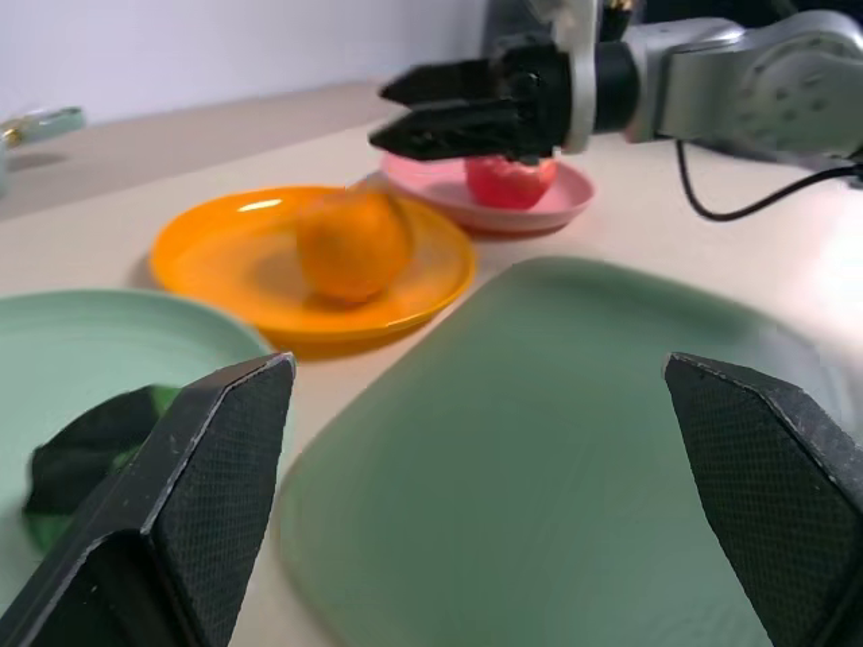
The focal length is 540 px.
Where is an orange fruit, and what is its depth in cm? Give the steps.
Pixel: (355, 248)
Edges: (301, 264), (407, 228)
Apparent size = √((407 − 301)² + (264 − 228)²) = 112 px
True size ≈ 6.2 cm
Distance from the camera = focal length × true size / apparent size = 540 × 6.2 / 112 = 29.9 cm
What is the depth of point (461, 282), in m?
0.322
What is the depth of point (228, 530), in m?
0.072
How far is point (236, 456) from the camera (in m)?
0.076
